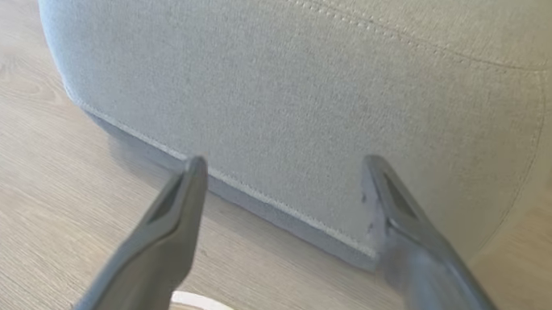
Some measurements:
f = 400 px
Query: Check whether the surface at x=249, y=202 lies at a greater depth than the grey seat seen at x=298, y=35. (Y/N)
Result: Y
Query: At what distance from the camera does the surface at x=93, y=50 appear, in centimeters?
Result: 42.9
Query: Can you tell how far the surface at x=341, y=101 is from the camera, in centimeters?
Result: 31.3
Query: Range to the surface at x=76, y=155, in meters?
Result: 0.603
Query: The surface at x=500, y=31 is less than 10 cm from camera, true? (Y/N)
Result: N
